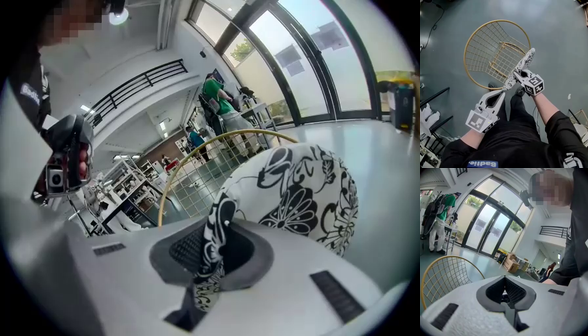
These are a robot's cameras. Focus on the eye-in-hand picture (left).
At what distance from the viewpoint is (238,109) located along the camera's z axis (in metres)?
2.094

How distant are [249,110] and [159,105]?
279.5 cm

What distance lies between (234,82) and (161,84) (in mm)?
2081

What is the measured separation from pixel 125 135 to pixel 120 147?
0.806m

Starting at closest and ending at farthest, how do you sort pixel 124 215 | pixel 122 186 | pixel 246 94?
pixel 124 215
pixel 246 94
pixel 122 186

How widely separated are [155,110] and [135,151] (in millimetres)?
3208

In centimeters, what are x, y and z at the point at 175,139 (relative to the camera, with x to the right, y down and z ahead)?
(-232.1, -177.3, 592.5)

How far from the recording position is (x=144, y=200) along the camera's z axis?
9.345 feet

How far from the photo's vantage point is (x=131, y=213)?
3.140 meters

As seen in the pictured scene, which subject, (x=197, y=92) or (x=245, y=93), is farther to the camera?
(x=197, y=92)

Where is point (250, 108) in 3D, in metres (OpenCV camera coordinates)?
(0.577, -0.894, 1.321)

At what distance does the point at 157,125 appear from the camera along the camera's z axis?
3974 millimetres

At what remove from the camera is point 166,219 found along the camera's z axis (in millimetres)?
1594

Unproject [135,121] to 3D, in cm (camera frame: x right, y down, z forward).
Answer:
(-278.1, -167.4, 291.2)

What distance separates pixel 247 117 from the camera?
1.418 m

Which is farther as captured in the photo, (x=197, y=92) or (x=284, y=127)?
(x=197, y=92)

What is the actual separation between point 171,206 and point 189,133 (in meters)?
2.653

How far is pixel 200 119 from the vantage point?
3.691 meters

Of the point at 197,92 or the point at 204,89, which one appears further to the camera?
the point at 197,92

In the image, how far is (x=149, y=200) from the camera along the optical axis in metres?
2.867

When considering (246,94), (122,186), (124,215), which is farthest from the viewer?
(122,186)

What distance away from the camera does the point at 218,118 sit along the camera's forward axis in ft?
4.640

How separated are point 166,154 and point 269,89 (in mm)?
5903
